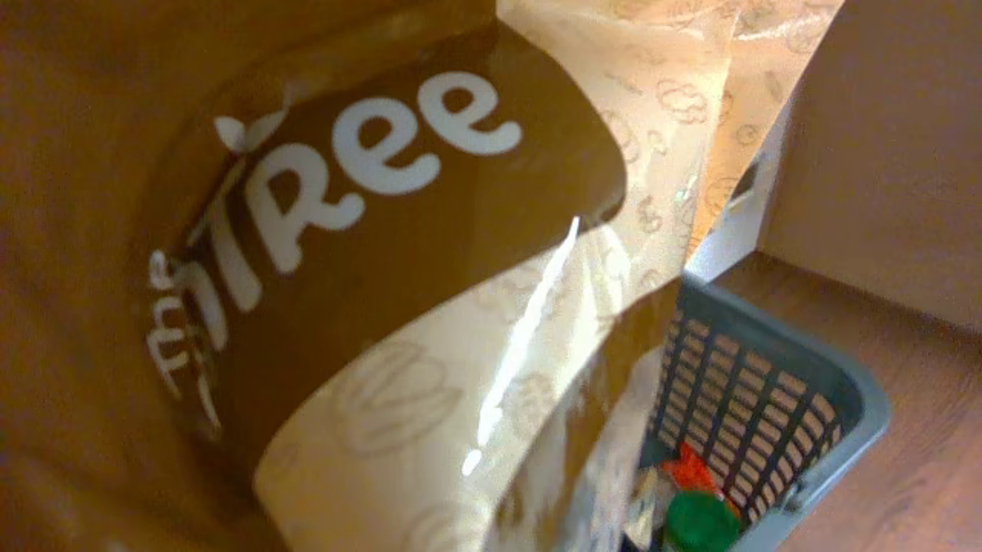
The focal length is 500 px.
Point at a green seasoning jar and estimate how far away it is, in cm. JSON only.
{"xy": [700, 520], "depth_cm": 49.7}
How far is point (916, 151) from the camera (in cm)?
82.6
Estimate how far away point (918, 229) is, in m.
0.865
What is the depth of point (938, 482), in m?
0.626
